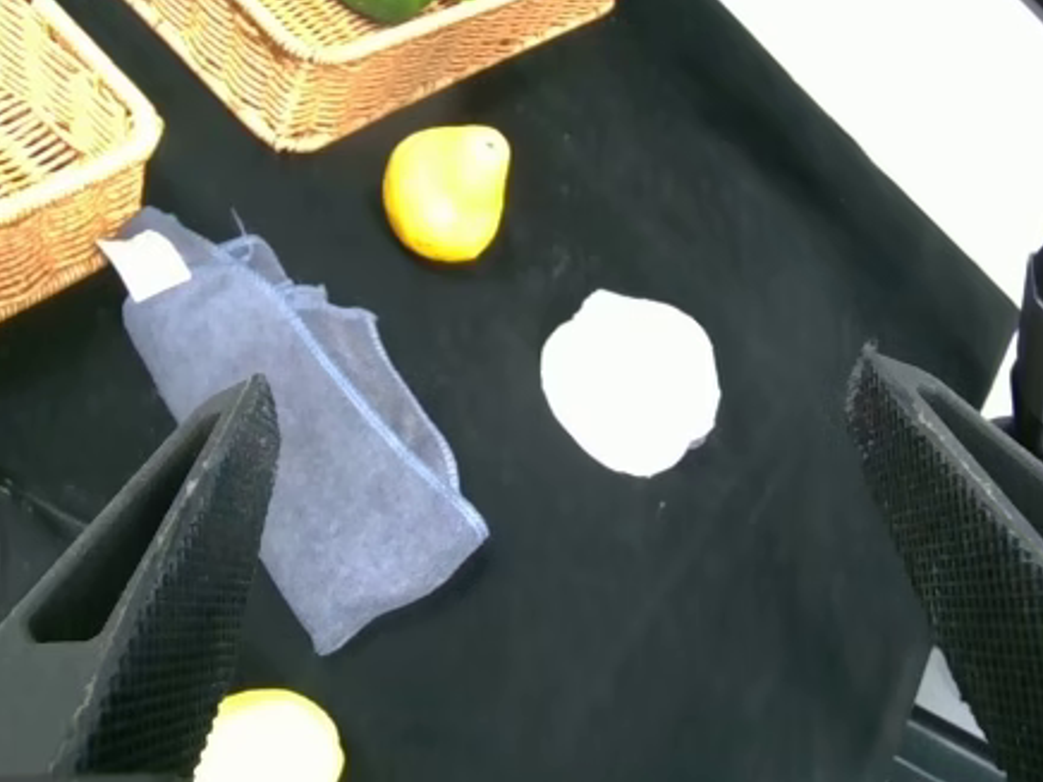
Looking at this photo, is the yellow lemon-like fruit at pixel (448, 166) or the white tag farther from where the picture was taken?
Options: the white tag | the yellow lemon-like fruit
the yellow lemon-like fruit
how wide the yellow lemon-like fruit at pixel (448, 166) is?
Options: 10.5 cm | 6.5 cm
6.5 cm
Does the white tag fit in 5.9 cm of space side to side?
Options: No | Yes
Yes
